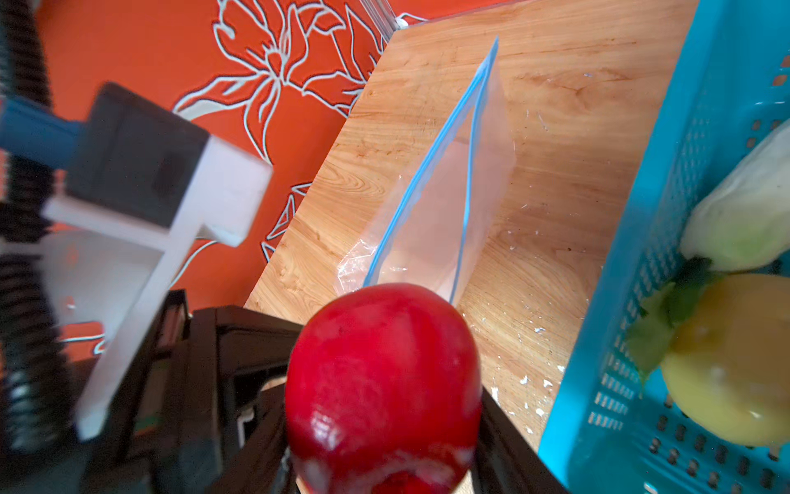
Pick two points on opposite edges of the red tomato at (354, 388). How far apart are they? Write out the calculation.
Real span ~ 5.2 cm
Edges: (285, 388), (481, 388)
Span in pixels = 481 - 285 = 196 px
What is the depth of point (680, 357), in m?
0.170
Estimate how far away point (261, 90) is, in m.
0.533
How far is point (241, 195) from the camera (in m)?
0.092
